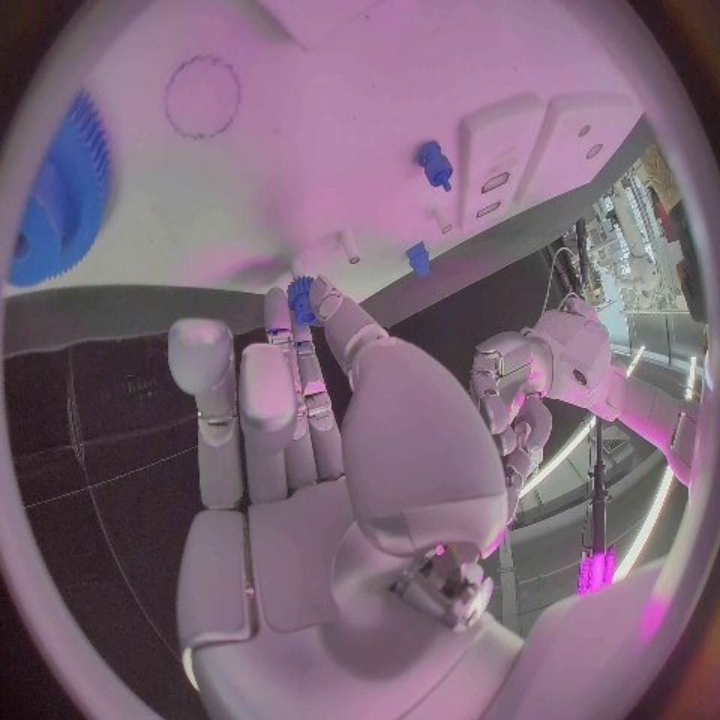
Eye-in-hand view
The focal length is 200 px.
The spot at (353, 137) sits 0.067 metres from the camera.
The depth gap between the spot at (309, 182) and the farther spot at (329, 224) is 0.034 metres.
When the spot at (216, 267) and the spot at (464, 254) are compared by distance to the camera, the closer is the spot at (216, 267).
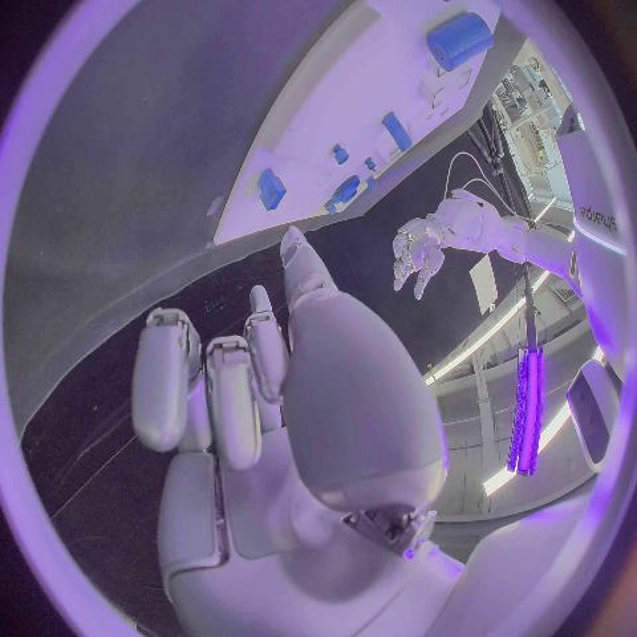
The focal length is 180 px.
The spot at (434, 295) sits 1.044 metres from the camera.
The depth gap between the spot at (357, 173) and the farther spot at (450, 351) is 0.808 metres.
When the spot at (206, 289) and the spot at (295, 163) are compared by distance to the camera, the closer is the spot at (295, 163).
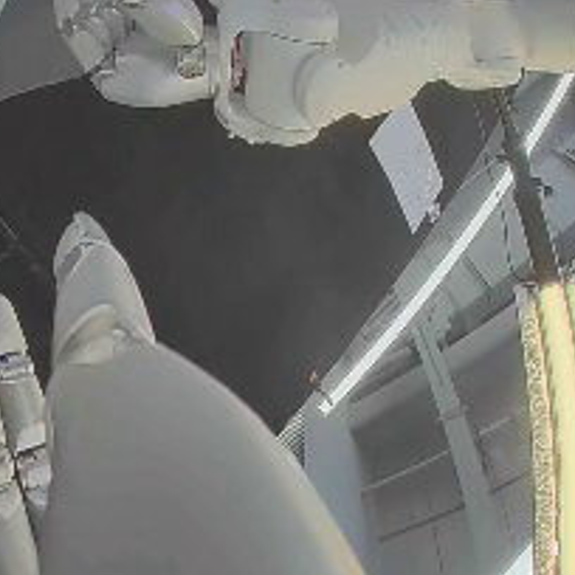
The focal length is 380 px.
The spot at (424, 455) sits 3.052 metres from the camera.
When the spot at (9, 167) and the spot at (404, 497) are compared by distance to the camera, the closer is the spot at (9, 167).
